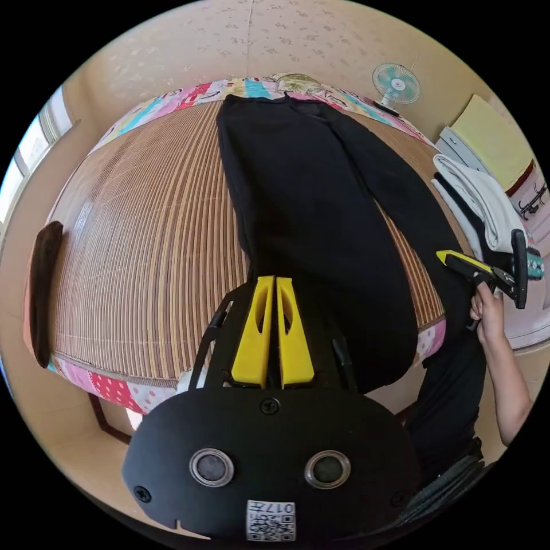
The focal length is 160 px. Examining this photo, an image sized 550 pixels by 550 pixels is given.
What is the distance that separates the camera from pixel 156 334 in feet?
0.568

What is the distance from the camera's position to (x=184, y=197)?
24.0cm

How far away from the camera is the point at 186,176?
0.256 meters

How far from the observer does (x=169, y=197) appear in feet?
0.785

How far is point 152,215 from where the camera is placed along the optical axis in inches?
8.92

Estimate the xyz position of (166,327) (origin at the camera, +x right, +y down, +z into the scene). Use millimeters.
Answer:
(-148, 62, 178)

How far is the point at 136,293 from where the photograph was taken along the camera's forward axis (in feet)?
0.610

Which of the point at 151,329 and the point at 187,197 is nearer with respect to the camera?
the point at 151,329

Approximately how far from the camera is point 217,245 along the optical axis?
0.715 feet

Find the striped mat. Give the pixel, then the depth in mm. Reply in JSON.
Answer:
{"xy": [143, 241], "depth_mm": 211}

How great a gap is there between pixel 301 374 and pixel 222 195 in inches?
11.13

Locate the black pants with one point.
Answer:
(320,228)

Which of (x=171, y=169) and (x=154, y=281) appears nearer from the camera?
(x=154, y=281)

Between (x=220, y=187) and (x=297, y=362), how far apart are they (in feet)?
0.976

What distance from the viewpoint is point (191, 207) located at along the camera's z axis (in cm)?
23.5

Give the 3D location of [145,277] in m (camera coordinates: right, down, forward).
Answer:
(-0.201, -0.005, 0.194)

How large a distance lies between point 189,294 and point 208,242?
80 mm

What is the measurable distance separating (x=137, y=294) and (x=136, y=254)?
7.2cm
